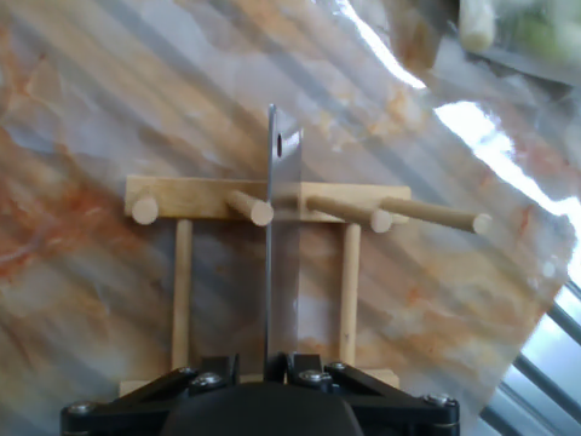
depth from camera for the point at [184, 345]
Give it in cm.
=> 29.6
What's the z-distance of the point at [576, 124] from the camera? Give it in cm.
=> 35.4
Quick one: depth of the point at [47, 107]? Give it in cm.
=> 27.5
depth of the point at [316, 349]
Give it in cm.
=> 32.2
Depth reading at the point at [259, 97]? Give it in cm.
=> 30.2
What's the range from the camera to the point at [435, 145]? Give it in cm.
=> 33.1
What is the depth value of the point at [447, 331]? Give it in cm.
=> 34.4
